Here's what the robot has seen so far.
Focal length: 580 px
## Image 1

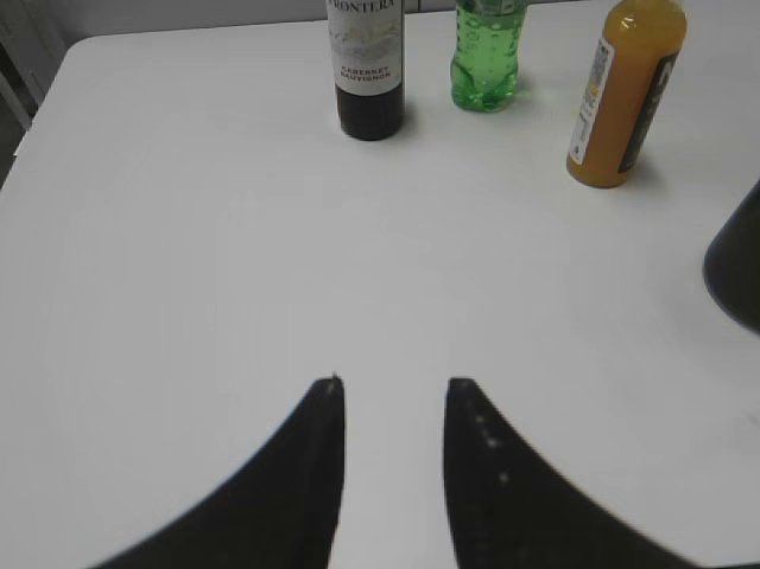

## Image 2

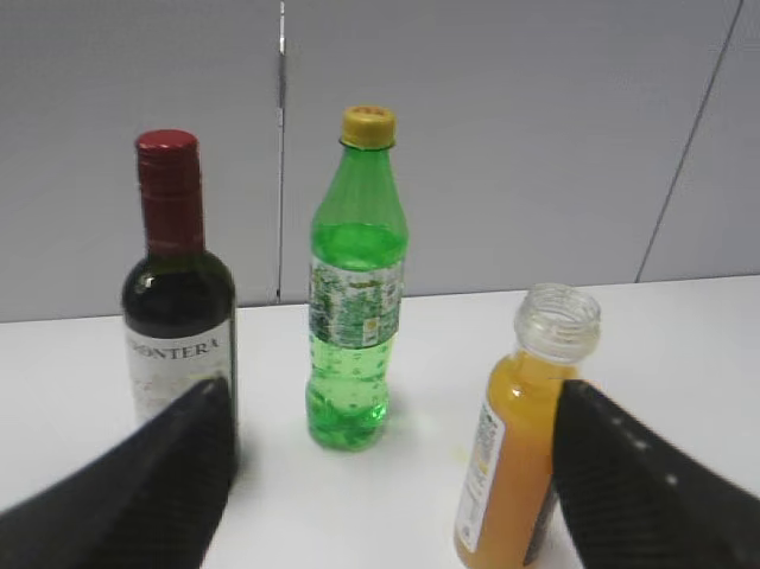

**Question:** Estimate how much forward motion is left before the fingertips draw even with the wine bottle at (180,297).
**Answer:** approx. 196 millimetres

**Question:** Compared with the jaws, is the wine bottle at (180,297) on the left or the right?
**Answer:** left

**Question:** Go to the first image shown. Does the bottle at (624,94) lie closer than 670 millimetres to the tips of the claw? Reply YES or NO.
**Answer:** YES

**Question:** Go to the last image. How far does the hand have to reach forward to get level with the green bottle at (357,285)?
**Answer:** approx. 232 millimetres

